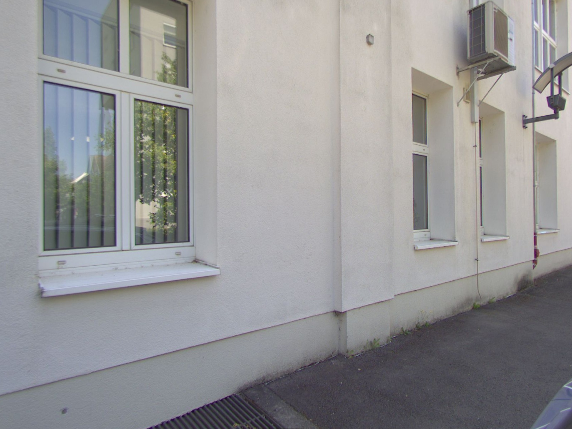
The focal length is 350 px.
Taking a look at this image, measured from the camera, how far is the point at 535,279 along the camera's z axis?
293 inches

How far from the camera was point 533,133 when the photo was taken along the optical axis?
860 centimetres

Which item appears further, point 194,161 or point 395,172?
point 395,172

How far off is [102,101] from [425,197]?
4652mm

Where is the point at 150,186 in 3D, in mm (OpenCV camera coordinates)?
(-1276, -257, 3367)

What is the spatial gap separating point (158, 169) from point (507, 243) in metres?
6.20

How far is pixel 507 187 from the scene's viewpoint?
658 centimetres

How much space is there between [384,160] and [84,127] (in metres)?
3.02

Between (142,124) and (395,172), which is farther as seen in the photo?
(395,172)

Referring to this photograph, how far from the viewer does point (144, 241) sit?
3.30m

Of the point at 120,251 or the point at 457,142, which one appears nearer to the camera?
the point at 120,251

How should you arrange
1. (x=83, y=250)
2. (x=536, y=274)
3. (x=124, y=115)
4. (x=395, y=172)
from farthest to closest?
(x=536, y=274) > (x=395, y=172) > (x=124, y=115) > (x=83, y=250)

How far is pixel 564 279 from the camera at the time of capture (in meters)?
8.00

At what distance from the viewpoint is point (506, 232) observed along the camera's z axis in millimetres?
6599

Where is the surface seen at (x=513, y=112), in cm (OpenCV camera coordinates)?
(434, -187, 669)

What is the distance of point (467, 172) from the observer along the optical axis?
217 inches

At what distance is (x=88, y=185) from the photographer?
2.80 m

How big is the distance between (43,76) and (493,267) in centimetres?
667

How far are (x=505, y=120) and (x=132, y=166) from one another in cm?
653

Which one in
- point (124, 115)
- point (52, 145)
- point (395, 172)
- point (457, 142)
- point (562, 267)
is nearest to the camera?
point (52, 145)

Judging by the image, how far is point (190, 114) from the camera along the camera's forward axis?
3112 mm

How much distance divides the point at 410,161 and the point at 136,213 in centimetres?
396

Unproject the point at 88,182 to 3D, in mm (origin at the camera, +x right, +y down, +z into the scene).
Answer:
(-1662, -258, 3010)
